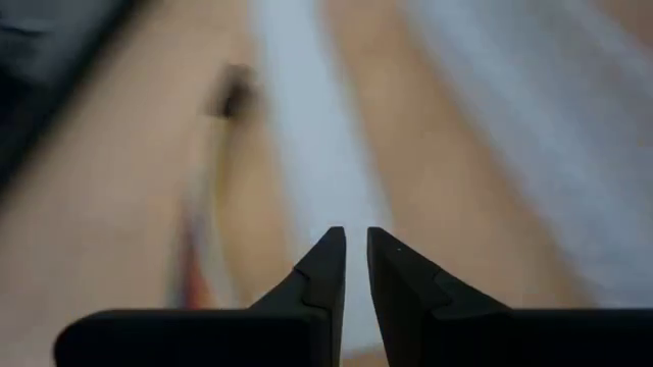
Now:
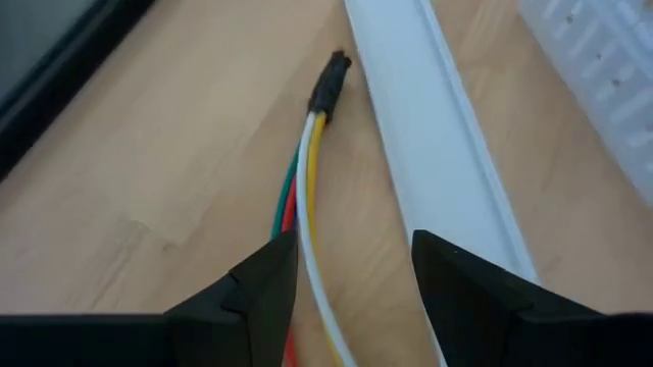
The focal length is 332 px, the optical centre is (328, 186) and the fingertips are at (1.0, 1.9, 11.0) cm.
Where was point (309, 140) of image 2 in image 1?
[215, 143]
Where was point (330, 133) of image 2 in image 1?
[239, 131]
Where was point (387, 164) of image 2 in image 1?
[280, 157]
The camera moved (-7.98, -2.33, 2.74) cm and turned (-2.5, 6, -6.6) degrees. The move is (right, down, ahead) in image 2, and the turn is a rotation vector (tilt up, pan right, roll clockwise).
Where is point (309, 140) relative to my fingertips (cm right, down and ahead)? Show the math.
Match in image 1: (215, 143)
Lens distortion: small
Corrected for the turn = (215, 143) rotated by (2.5, -6, 6.6) degrees = (181, 111)
Shift in x = 181 - 309 = -128 px
Pixels from centre = 181 - 328 = -147 px
Depth = (focal length * move right - pixels from centre * move ahead) / shift = (332 * (-7.98) - (-147) * 2.74) / (-128) = (-2649.36 - (-402.78)) / (-128) = -2246.58 / (-128) = 17.6 cm
Right of the camera = (x - centre x) * depth / focal length = (309 - 328) * 17.6 / 332 = -1.0 cm
Down from the camera = (y - centre y) * depth / focal length = (140 - 186) * 17.6 / 332 = -2.4 cm
Offset = (right, down, depth) - fingertips = (-1.0, -2.4, 17.6) - (1.0, 1.9, 11.0) = (-2.0, -4.3, 6.6) cm
Is that point where the fingertips would close? no
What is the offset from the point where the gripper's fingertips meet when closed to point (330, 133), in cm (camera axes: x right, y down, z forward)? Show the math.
Match in image 1: (239, 131)
Lens distortion: small
Corrected for the turn = (239, 131) rotated by (2.5, -6, 6.6) degrees = (208, 102)
Shift in x = 208 - 330 = -122 px
Pixels from centre = 208 - 328 = -120 px
Depth = (focal length * move right - pixels from centre * move ahead) / shift = (332 * (-7.98) - (-120) * 2.74) / (-122) = (-2649.36 - (-328.8)) / (-122) = -2320.56 / (-122) = 19.0 cm
Right of the camera = (x - centre x) * depth / focal length = (330 - 328) * 19.0 / 332 = 0.1 cm
Down from the camera = (y - centre y) * depth / focal length = (133 - 186) * 19.0 / 332 = -3.0 cm
Offset = (right, down, depth) - fingertips = (0.1, -3.0, 19.0) - (1.0, 1.9, 11.0) = (-0.9, -4.9, 8.0) cm
Is that point where the fingertips would close? no
